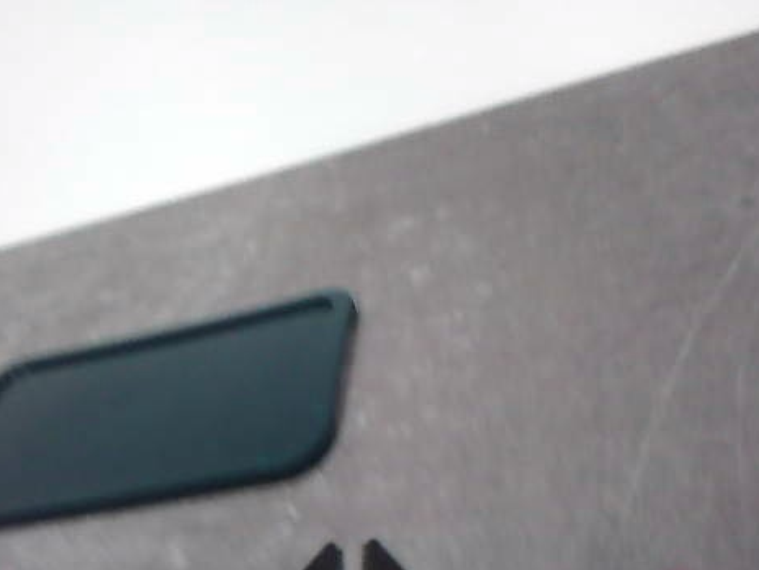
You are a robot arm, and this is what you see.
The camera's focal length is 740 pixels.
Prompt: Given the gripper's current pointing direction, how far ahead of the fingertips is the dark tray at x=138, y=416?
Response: ~28.9 centimetres.

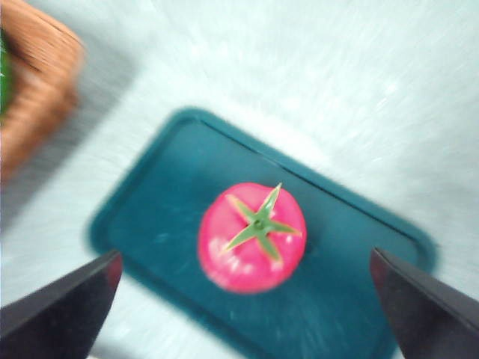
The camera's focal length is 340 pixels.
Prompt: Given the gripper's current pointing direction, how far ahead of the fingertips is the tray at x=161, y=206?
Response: ~16.7 centimetres.

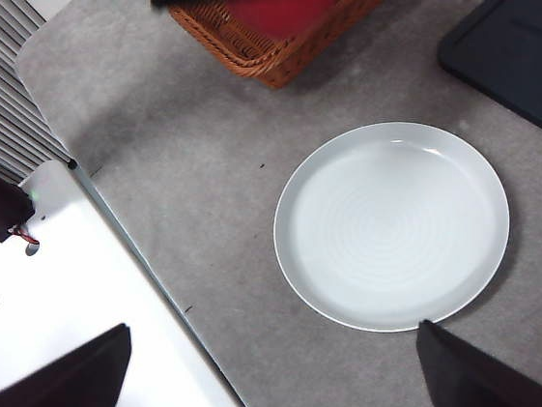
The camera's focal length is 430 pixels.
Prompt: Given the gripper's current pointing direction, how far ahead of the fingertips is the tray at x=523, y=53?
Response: ~31.2 centimetres.

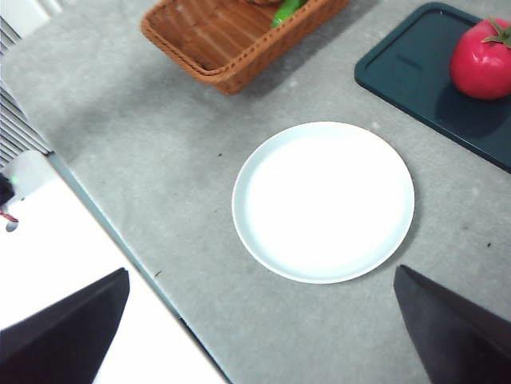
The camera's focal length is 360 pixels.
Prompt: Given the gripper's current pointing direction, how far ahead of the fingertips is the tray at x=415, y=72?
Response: ~35.3 centimetres.

